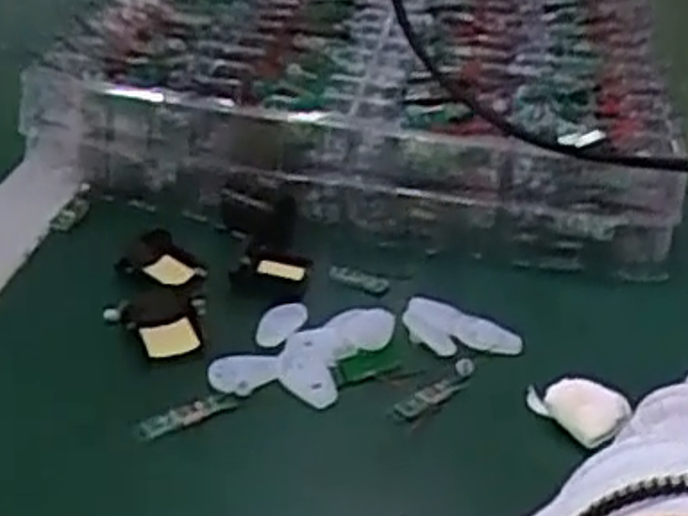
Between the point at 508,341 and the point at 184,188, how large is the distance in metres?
0.233

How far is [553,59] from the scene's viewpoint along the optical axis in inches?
30.25

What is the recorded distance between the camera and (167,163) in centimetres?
65.0

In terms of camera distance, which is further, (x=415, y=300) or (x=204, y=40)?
(x=204, y=40)

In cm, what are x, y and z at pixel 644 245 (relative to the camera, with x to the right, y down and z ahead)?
(17.8, -0.7, 61.3)

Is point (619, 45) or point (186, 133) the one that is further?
point (619, 45)

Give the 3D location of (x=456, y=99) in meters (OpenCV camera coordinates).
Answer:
(0.074, -0.104, 0.680)

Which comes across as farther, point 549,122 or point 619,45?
point 619,45

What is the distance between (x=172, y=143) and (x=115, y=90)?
0.152 ft

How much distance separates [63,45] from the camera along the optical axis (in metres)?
0.666

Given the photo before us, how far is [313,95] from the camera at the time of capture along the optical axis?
0.664 m

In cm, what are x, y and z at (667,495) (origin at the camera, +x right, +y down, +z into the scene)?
(7.2, 5.3, 23.2)

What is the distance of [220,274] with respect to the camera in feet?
1.882

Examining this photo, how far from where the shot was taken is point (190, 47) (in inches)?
28.81

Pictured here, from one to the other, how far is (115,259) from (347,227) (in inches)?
5.82

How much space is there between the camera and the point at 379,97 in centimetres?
66.9

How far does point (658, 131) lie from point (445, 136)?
0.429 feet

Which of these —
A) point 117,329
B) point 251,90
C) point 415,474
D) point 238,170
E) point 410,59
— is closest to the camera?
point 415,474

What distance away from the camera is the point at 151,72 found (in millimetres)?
684

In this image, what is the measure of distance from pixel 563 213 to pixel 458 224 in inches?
2.50

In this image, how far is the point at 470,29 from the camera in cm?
81.7

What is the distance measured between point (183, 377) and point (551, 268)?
237 mm

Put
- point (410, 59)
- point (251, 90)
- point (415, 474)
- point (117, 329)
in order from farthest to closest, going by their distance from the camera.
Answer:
point (410, 59)
point (251, 90)
point (117, 329)
point (415, 474)
